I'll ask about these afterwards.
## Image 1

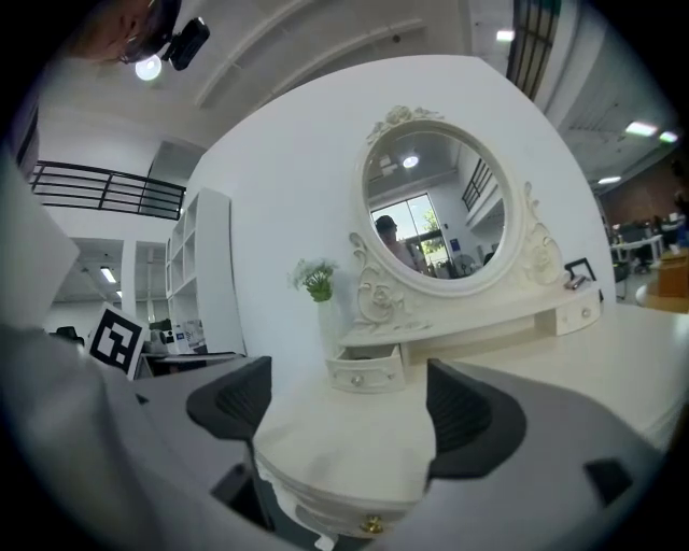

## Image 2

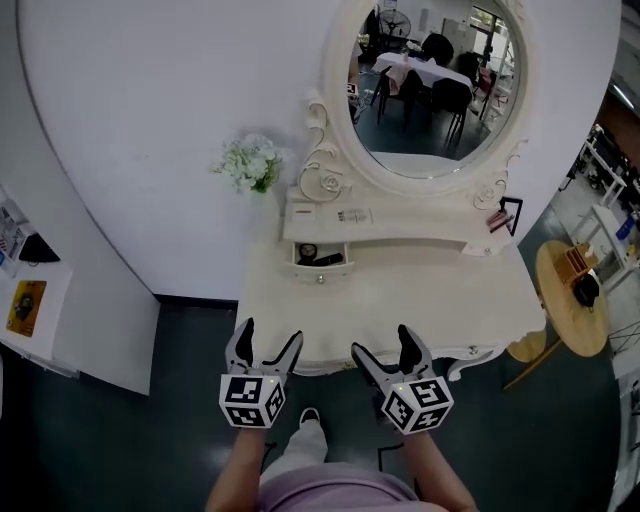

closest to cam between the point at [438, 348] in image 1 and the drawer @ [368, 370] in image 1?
drawer @ [368, 370] in image 1
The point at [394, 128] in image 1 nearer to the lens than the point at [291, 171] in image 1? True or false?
True.
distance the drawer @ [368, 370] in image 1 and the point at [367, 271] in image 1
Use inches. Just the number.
11.8
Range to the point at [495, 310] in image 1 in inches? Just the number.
13.3
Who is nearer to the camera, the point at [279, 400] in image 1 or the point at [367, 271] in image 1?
point at [279, 400] in image 1
